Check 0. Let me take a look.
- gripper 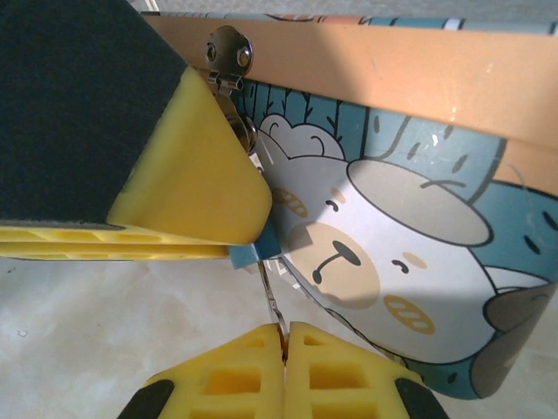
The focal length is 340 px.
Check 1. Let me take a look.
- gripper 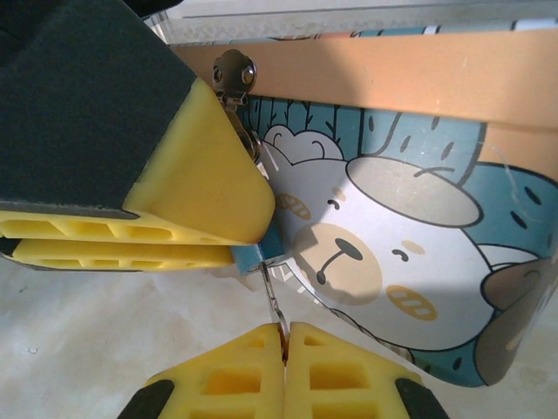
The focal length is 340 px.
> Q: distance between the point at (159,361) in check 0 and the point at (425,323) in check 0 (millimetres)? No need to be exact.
138
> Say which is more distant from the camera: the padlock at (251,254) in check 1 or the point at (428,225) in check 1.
padlock at (251,254) in check 1
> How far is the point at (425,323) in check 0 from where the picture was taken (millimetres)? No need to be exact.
71
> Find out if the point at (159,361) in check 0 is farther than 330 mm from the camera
No.
